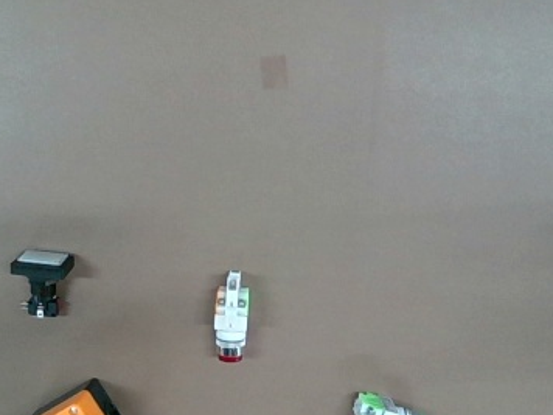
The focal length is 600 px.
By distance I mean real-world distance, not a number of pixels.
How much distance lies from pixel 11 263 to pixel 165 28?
0.258m

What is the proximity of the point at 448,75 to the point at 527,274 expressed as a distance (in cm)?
20.4

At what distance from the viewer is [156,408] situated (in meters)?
0.594

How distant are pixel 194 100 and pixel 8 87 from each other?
175 mm

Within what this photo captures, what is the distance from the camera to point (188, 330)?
0.585 m

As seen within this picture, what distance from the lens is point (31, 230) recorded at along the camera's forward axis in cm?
57.0

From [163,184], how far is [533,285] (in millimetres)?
366

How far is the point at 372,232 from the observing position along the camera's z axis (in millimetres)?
576

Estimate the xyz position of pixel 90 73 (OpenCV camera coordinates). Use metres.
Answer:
(-0.173, -0.124, 0.553)

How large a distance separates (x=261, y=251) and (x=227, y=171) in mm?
82

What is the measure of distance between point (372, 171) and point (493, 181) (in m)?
0.114

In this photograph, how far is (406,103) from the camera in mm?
561

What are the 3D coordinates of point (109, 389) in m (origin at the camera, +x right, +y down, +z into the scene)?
(-0.166, 0.181, 0.590)

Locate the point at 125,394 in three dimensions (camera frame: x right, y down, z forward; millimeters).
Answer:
(-151, 186, 591)

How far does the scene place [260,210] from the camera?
0.571 meters

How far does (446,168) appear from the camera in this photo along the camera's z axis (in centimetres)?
57.0

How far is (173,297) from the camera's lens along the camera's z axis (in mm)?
580

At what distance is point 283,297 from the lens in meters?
0.582
